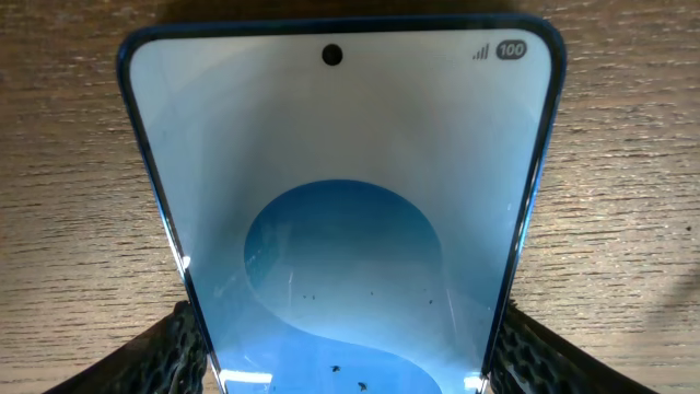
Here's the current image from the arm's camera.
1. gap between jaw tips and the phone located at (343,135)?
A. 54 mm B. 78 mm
A
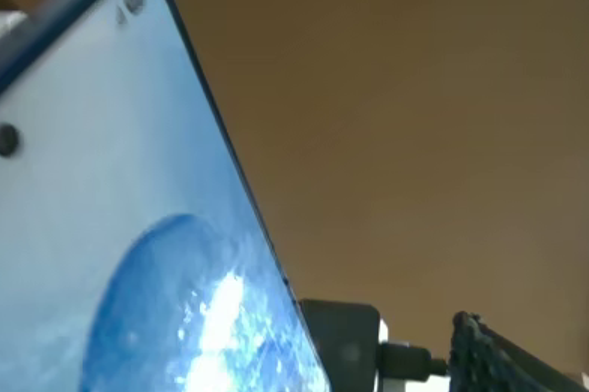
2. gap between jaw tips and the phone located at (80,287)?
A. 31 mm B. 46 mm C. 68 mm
B
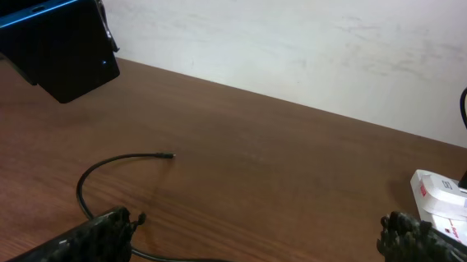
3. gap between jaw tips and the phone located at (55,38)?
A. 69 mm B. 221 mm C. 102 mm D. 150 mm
B
